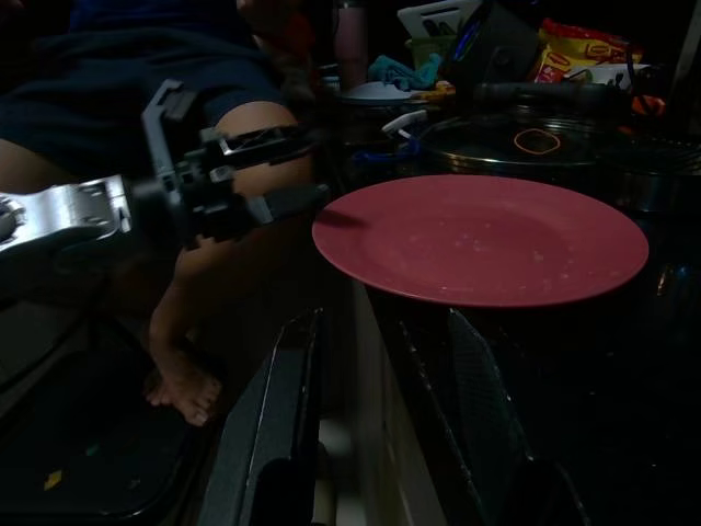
Query: Please verify whether the lens is less than 38 cm from the surface at (197,285). True or false?
Result: false
Query: Which is closest to the camera between the spot at (482,236) and the surface at (230,489)?
Result: The surface at (230,489) is closer.
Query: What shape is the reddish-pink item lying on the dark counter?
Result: It is round, appearing as an oval from this angle.
Query: Looking at this photo, what's the depth of the surface at (433,203)? Round it.
Result: Around 37 cm.
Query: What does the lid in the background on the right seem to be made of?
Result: It seems to be made of glass with a metal rim.
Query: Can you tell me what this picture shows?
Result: In a dimly lit room, a robotic gripper reaches toward the edge of a reddish-pink plate on a dark counter, with a barefoot person in shorts on the left and cluttered kitchen items behind.
Query: dist the surface at (197,285) to the spot at (482,236)? Round it.
Result: Somewhere around 47 cm.
